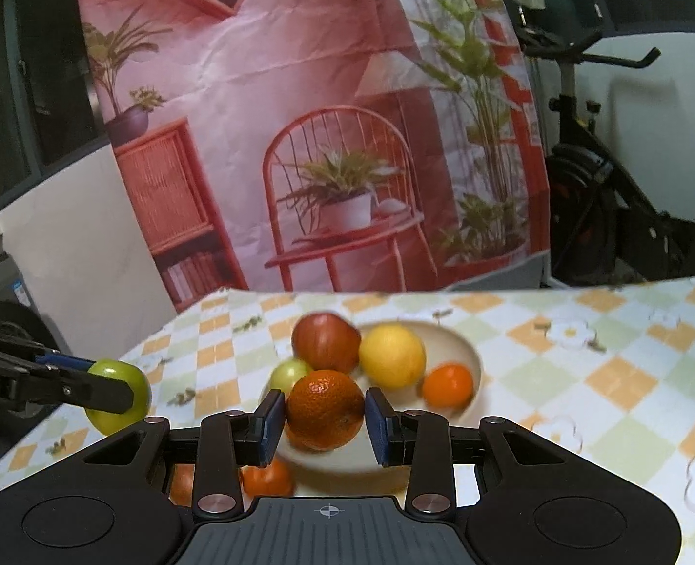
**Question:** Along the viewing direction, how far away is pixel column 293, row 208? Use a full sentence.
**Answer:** Along the camera's viewing axis, pixel column 293, row 208 is 93.3 cm out.

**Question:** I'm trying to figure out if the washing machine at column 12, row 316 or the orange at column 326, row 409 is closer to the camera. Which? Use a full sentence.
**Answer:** Of the washing machine at column 12, row 316 and the orange at column 326, row 409, nearest the camera position is the orange.

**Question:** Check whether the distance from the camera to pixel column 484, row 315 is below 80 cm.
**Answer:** yes

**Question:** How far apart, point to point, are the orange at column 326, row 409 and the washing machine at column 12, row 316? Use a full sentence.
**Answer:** The distance of the orange at column 326, row 409 from the washing machine at column 12, row 316 is about 131.5 cm.

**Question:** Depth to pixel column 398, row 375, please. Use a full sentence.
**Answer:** Relative to the camera, pixel column 398, row 375 sits at a depth of 29.3 cm.

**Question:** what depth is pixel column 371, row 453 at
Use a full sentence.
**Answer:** The depth of pixel column 371, row 453 is 25.5 cm.

